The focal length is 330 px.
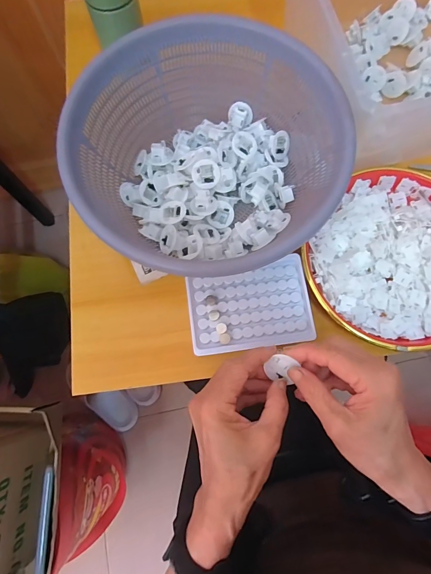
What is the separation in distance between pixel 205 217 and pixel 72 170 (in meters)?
0.150

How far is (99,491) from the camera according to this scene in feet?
2.066

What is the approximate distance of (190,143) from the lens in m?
0.448

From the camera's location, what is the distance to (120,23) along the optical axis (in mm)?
418

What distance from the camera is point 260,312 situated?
36.2cm

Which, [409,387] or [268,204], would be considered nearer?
[268,204]

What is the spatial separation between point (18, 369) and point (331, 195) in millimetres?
668

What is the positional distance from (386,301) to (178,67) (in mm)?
373

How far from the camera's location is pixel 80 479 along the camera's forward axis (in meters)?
0.570

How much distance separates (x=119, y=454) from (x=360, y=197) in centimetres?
74.6

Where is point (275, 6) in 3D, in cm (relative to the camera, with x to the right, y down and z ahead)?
(9.4, -44.2, 52.5)

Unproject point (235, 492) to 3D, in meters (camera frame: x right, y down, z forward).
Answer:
(0.014, 0.151, 0.245)

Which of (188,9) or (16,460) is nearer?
(16,460)

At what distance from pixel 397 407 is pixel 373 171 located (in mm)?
297

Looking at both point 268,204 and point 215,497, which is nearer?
point 215,497

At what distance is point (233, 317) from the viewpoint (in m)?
0.360

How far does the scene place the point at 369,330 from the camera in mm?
383

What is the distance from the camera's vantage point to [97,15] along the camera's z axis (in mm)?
413

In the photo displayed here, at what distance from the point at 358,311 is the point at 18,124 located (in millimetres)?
804

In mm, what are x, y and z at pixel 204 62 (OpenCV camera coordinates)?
(-14, -270, 402)

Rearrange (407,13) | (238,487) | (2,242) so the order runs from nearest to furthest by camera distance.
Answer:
(238,487), (407,13), (2,242)

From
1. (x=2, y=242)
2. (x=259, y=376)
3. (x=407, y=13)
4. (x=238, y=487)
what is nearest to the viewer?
(x=238, y=487)

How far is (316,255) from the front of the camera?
392mm
